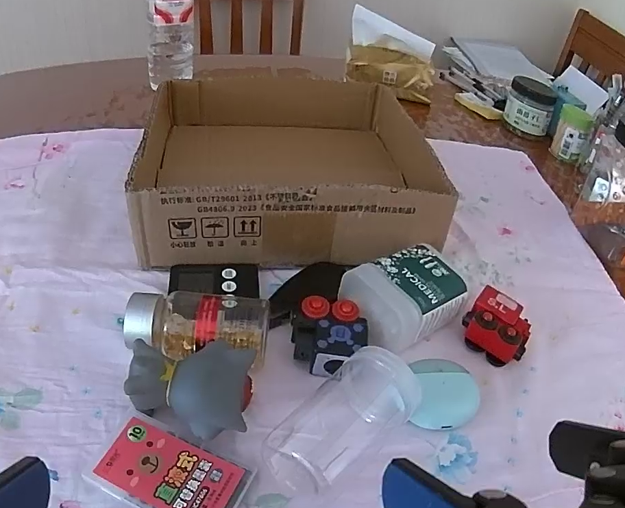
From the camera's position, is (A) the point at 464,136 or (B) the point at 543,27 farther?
(B) the point at 543,27

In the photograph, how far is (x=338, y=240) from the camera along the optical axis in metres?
0.398

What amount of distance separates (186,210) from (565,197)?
477 mm

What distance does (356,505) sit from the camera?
0.267 m

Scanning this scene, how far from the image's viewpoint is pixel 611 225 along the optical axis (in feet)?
1.620

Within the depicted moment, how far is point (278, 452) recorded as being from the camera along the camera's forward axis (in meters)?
0.250

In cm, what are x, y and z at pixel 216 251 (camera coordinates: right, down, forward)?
(-7.3, -0.3, 38.9)

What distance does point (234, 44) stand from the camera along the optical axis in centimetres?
136.2

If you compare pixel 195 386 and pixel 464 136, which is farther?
pixel 464 136

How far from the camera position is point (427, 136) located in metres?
0.652

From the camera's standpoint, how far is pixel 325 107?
583mm

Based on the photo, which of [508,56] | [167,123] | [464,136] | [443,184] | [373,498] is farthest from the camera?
[508,56]

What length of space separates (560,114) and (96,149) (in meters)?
0.616

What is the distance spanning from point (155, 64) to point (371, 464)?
589 millimetres

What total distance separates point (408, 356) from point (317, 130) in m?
0.320

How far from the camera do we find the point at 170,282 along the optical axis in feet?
1.235

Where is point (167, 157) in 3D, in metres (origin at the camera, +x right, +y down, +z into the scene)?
(-0.145, -0.102, 0.505)

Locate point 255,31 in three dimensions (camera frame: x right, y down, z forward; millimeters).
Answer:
(-134, -638, 1352)

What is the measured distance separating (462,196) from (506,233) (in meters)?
0.067

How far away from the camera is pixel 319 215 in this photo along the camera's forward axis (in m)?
0.381

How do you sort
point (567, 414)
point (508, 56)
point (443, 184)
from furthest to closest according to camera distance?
point (508, 56) → point (443, 184) → point (567, 414)

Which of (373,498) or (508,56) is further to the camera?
(508,56)

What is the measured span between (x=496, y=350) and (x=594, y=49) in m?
1.444
